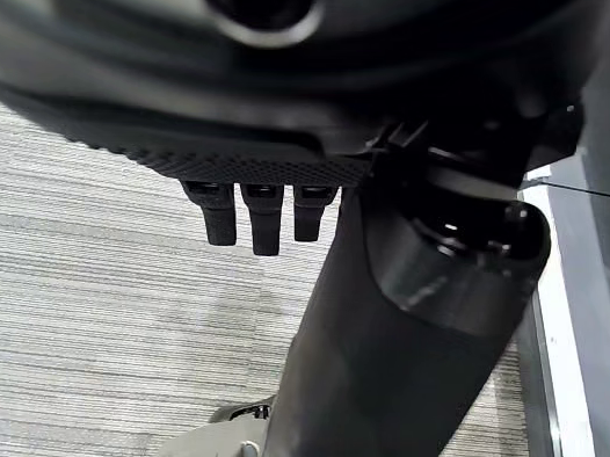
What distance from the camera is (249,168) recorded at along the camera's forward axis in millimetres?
75

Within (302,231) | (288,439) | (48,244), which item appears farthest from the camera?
(48,244)

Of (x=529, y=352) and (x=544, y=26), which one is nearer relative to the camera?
(x=544, y=26)

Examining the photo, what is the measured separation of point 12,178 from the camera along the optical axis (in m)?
0.553

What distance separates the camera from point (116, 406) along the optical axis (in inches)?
18.18

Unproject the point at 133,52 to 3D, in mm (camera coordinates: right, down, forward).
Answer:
(-22, -22, 47)

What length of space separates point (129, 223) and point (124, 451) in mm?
323

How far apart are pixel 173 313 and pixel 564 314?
0.553m

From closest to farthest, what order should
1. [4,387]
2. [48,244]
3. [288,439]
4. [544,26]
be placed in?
[544,26], [288,439], [4,387], [48,244]

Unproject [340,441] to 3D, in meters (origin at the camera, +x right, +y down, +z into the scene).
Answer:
(0.006, 0.038, 0.061)

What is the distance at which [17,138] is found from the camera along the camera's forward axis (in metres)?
0.578

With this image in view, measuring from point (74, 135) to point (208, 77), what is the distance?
1.11 inches

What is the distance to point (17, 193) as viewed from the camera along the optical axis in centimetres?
54.6

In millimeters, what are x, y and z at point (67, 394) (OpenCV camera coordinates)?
(-317, 222, 457)

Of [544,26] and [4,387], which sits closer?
[544,26]

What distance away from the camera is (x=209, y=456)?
17.8cm

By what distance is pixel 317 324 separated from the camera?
63 mm

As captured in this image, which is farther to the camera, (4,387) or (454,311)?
(4,387)

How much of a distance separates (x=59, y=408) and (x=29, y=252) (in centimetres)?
22.8

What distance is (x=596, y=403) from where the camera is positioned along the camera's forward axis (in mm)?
424

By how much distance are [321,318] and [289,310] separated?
1.653 ft

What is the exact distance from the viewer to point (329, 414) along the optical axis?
0.198 feet

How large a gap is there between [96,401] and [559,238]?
685mm
